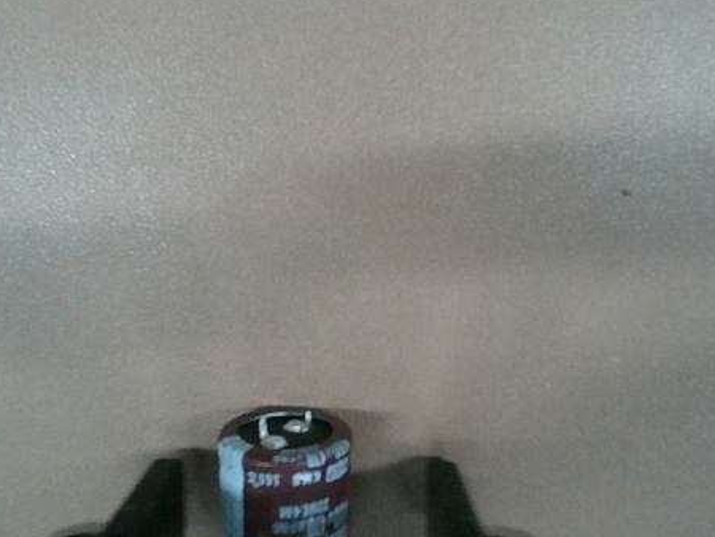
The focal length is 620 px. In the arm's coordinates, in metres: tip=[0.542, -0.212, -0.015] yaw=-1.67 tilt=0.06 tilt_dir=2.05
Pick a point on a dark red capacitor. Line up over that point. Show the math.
Dark red capacitor: at (288, 528)
Spot straight below the gripper: (303, 509)
Offset right in the image ≈ 0.001 m
Offset up in the image ≈ 0.014 m (measured in the arm's xy plane; from this camera angle, the point appears below the landing spot)
Image right, in the arm's axes = (cos(yaw), sin(yaw)) = (cos(-1.67), sin(-1.67)) = (-0.099, -0.995)
Image up, in the arm's axes = (-sin(yaw), cos(yaw)) = (0.995, -0.099)
Move = offset right × image right + offset up × image up = 0.001 × (-0.099, -0.995) + 0.014 × (0.995, -0.099) = (0.014, -0.002) m
New position = tip + move = (0.542, -0.212) + (0.014, -0.002) = (0.556, -0.214) m
Distance to move = √(0.014² + (-0.002)²) = 0.014 m
Lined up already (within 0.02 m)? 0.014 < 0.02, so yes
